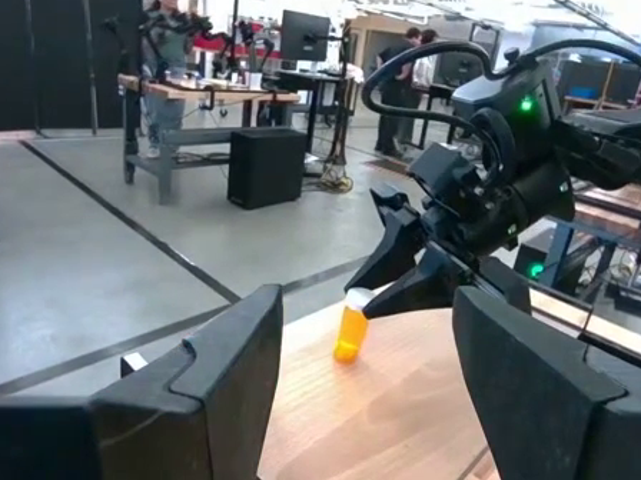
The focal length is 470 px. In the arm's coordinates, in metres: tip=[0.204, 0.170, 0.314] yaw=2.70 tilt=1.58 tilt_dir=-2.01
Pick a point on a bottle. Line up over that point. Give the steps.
Bottle: at (352, 332)
Where the gripper would land: below the image
Offset right in the image ≈ 0.023 m
Offset up in the image ≈ 0.233 m
Image right, in the arm's axes = (cos(yaw), sin(yaw)) = (cos(2.70), sin(2.70)) = (-0.904, 0.427)
Image up, in the arm's axes = (-sin(yaw), cos(yaw)) = (-0.427, -0.904)
Move = offset right × image right + offset up × image up = 0.023 × (-0.904, 0.427) + 0.233 × (-0.427, -0.904) = (-0.120, -0.201) m
Goal = tip + move = (0.204, 0.170) + (-0.120, -0.201) = (0.084, -0.031) m
Distance to move = √((-0.120)² + (-0.201)²) = 0.234 m
Lined up already (within 0.02 m)? 0.234 ≥ 0.02, so no
